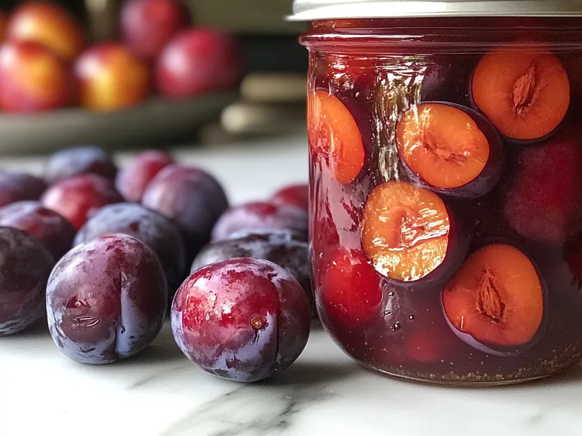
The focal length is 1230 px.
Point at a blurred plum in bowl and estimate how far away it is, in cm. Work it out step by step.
Location: (198, 63)
Edge pixels: (156, 75), (238, 52)
Size in pixels = sqrt((238 - 156)^2 + (75 - 52)^2) = 85 px
Physical size: about 5.3 cm
Distance from the camera = focal length * physical size / size in pixels = 1230 * 5.3 / 85 = 76.7 cm
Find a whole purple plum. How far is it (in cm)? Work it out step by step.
Location: (241, 319)
Edge pixels: (171, 314), (308, 323)
Size in pixels = sqrt((308 - 171)^2 + (323 - 314)^2) = 137 px
Physical size: about 3.6 cm
Distance from the camera = focal length * physical size / size in pixels = 1230 * 3.6 / 137 = 32.3 cm
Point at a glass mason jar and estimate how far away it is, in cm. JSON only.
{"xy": [460, 152], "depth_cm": 31.7}
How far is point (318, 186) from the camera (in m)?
0.349
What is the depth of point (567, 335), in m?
0.328
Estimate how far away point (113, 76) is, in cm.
71.7
